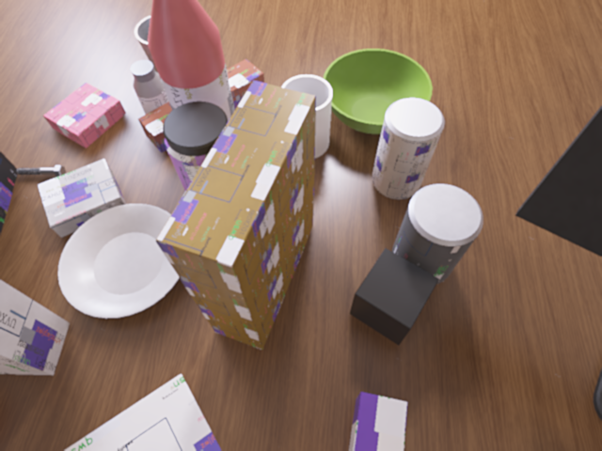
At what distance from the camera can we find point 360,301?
1.430 feet

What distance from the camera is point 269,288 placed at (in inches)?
16.02

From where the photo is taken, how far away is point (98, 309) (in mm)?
475

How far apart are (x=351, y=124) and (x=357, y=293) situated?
0.841 ft

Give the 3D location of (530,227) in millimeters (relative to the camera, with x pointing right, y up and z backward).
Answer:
(293, -3, -540)

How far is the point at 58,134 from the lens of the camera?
2.071ft

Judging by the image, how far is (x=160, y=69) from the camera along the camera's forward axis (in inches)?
17.76

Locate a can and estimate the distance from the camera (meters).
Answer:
(438,228), 0.415 meters

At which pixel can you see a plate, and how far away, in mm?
[117, 262], 519 mm

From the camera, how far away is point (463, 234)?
411mm

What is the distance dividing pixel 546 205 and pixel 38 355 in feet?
1.656

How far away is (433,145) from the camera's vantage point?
0.477 m

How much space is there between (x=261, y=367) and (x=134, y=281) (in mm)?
186

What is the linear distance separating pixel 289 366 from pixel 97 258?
271mm

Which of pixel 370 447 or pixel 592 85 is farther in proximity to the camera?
pixel 592 85

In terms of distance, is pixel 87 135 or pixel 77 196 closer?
pixel 77 196

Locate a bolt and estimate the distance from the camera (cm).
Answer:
(43, 171), 58.2 cm

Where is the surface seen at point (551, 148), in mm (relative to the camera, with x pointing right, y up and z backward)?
(359, 110, -605)

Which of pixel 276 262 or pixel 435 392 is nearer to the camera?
pixel 276 262

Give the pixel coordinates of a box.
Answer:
(80, 196)

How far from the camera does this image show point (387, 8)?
0.777m
